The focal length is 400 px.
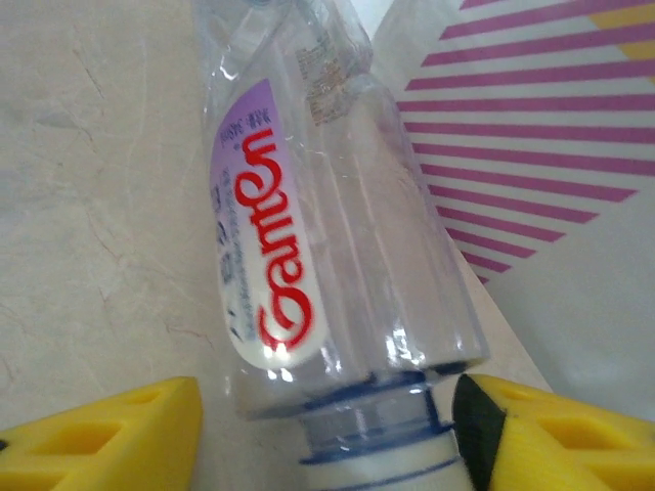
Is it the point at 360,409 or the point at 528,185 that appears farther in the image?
the point at 528,185

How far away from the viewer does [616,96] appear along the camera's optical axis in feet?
0.38

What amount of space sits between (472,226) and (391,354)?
0.343ft

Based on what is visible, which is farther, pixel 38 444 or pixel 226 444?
pixel 226 444

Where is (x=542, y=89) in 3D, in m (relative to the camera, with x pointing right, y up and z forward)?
(0.072, 0.051, 0.129)

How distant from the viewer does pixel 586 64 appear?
0.12 metres

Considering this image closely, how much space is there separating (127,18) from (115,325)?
12.6cm

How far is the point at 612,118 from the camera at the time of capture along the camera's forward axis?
0.12 meters

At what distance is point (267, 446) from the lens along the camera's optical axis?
10.2cm

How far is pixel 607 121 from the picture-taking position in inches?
4.63

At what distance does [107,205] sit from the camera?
0.387ft

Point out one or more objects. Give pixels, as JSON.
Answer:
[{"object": "bottle", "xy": [338, 235]}]

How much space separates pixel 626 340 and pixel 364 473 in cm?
10.9

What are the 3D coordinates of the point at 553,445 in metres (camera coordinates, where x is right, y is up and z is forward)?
(0.035, -0.030, 0.060)

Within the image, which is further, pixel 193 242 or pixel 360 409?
pixel 193 242

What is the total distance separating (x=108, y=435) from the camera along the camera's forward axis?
6.9 centimetres

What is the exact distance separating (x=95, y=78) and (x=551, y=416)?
163 mm

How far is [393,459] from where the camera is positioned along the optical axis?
72 mm
